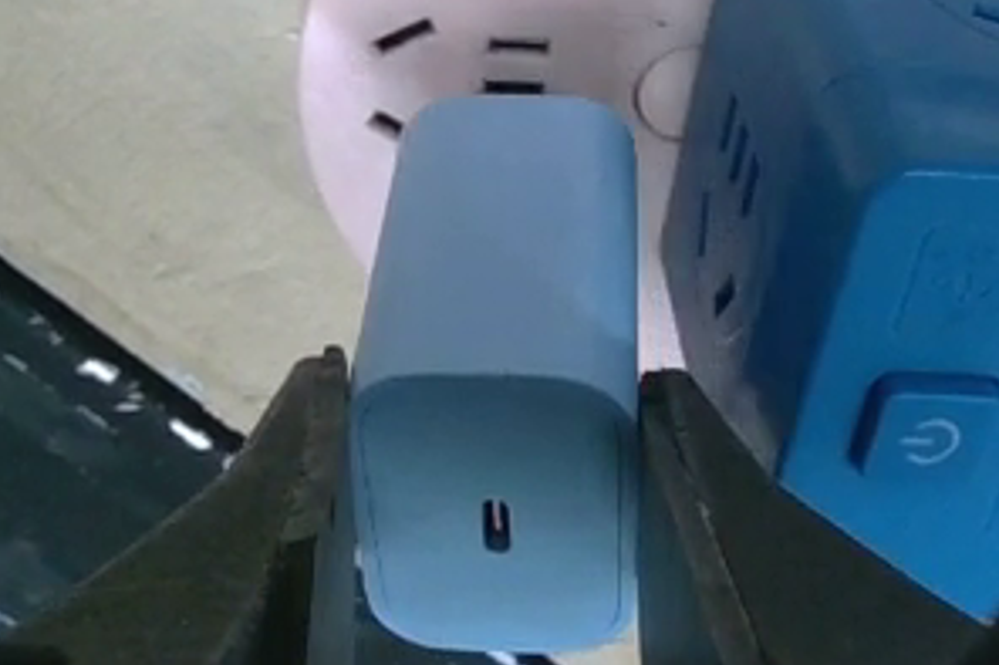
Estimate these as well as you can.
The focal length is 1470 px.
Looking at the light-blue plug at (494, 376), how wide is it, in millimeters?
26 millimeters

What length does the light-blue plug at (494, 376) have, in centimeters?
5.9 centimeters

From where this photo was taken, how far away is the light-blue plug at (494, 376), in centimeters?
13.2 centimeters

